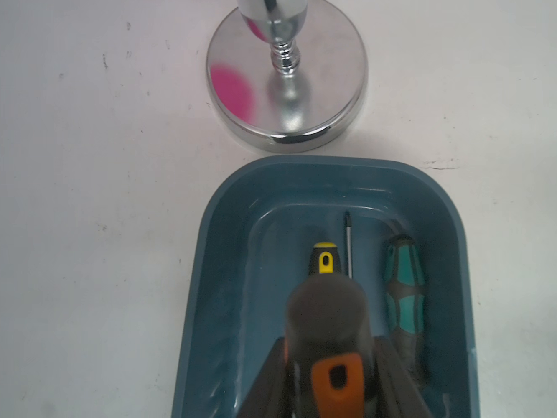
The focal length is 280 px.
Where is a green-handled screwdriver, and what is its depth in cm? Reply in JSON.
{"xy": [405, 279], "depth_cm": 19.8}
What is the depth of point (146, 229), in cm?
24.1
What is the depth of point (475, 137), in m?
0.266
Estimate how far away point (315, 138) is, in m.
0.247
